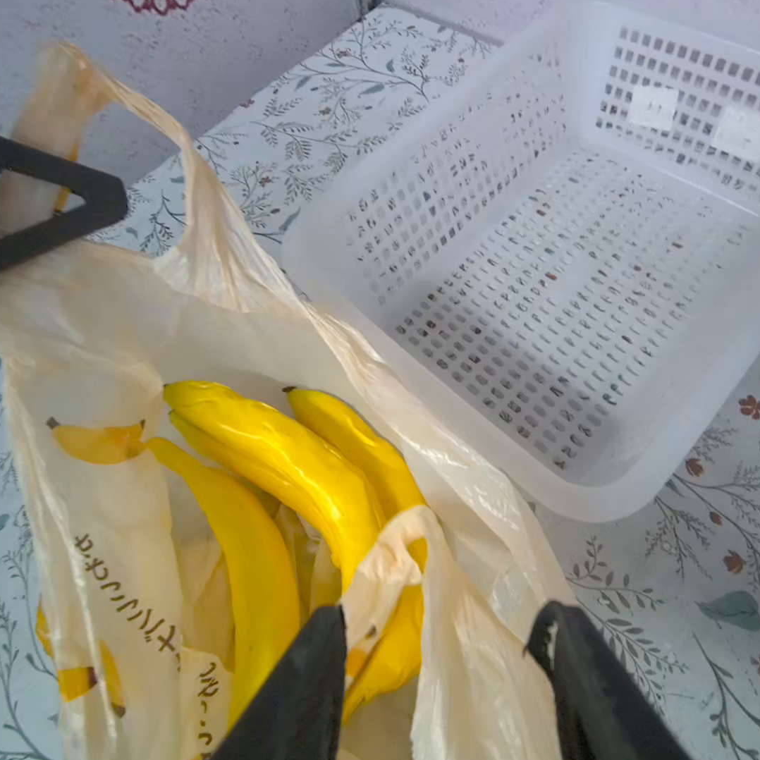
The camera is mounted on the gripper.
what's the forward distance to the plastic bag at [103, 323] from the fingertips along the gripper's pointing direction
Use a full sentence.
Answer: The forward distance from the fingertips along the tool axis to the plastic bag at [103, 323] is 138 millimeters.
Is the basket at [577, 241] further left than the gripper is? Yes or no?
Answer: No.
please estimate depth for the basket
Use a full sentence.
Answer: In camera coordinates, the basket has a depth of 409 millimeters.
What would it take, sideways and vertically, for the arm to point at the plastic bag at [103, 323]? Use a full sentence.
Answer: Lining up the fingers on the plastic bag at [103, 323] means moving them 160 millimeters to the left and 7 millimeters up.
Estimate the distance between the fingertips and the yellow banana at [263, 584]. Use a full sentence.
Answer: The distance from the fingertips to the yellow banana at [263, 584] is 208 millimeters.
